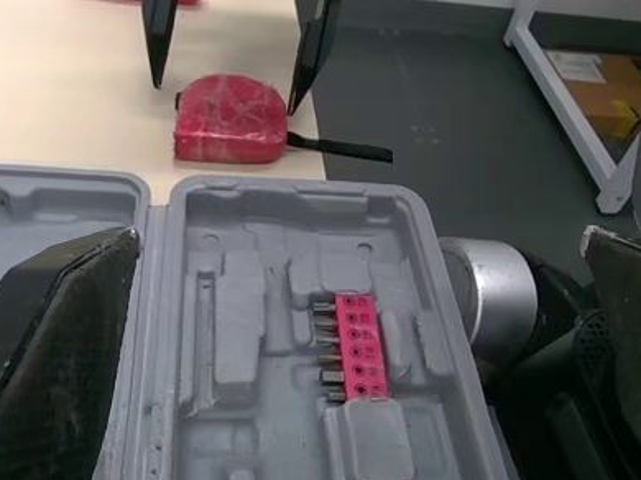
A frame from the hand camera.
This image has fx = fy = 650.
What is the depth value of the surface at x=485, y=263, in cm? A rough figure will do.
36 centimetres
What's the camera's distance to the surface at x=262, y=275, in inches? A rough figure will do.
10 inches
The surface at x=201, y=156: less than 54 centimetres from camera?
yes
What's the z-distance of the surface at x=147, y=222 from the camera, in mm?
274 millimetres
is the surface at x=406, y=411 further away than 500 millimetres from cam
no
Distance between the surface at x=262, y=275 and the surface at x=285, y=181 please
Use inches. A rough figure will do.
2 inches
